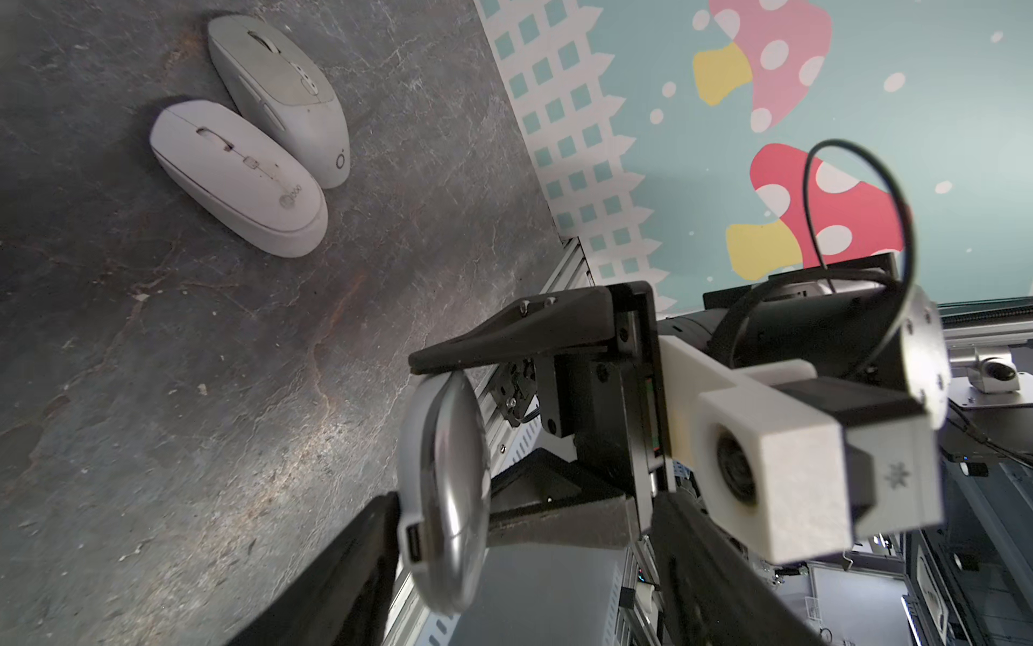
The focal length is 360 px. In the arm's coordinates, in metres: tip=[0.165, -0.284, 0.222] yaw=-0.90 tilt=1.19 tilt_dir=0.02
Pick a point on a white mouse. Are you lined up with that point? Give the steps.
White mouse: pixel (220, 158)
Spot straight below the gripper: (211, 489)
Offset right in the picture ≈ -0.047 m (as if seen from straight overhead; perspective puts the point's pixel right of the landing spot)
Offset up in the picture ≈ 0.170 m
Picture right, in the arm's axes = (cos(yaw), sin(yaw)) = (cos(-0.90), sin(-0.90)) = (0.622, -0.783)
Picture up, in the arm's axes = (-sin(yaw), cos(yaw)) = (0.783, 0.622)
Move = offset right × picture right + offset up × picture up = -0.047 × (0.622, -0.783) + 0.170 × (0.783, 0.622) = (0.104, 0.143) m
New position = tip + move = (0.165, -0.284) + (0.104, 0.143) = (0.269, -0.141) m
Distance to move = √(0.104² + 0.143²) = 0.177 m
Lined up (within 0.02 m)? 0.177 ≥ 0.02, so no
